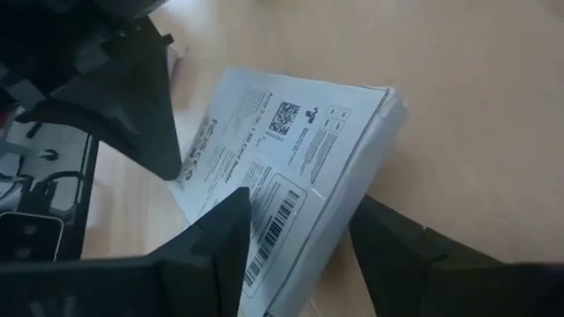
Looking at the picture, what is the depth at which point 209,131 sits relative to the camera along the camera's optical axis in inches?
6.26

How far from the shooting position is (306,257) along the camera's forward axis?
0.288 ft

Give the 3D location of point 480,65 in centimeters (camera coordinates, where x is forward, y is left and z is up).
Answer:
(10.5, -7.4, 3.4)

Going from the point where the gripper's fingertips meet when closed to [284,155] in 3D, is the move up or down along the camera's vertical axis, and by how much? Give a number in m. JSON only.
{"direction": "up", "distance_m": 0.020}

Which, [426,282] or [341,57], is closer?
[426,282]

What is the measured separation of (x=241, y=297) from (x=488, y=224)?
83 millimetres

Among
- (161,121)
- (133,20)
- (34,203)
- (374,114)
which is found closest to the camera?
(374,114)

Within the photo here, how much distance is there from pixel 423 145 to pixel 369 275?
2.06 inches

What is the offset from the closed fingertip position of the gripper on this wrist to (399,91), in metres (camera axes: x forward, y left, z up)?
(0.011, -0.039, 0.047)

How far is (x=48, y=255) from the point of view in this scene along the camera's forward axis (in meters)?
0.22

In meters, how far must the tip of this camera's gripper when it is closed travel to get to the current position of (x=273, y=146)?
0.03

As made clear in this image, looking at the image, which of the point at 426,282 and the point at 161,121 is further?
the point at 161,121

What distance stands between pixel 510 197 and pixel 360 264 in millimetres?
50

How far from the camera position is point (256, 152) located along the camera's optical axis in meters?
0.12

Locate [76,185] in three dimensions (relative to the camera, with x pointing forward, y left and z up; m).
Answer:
(0.265, 0.191, -0.025)

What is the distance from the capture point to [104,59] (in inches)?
5.29

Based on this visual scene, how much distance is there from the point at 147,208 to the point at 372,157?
0.17m

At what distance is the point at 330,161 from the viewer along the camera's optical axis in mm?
91

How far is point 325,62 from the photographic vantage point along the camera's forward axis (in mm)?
151

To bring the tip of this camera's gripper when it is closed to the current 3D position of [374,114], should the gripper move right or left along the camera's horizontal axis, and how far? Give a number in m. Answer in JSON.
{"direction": "right", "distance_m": 0.017}

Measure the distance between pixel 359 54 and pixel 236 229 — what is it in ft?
0.35

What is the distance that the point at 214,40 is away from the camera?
8.99 inches

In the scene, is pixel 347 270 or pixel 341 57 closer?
pixel 347 270

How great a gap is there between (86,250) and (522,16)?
0.30 metres

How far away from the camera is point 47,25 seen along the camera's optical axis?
120 millimetres

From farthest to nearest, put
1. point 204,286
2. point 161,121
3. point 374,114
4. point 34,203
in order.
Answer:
1. point 34,203
2. point 161,121
3. point 374,114
4. point 204,286

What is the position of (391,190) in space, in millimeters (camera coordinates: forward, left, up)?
(108, -42, -12)
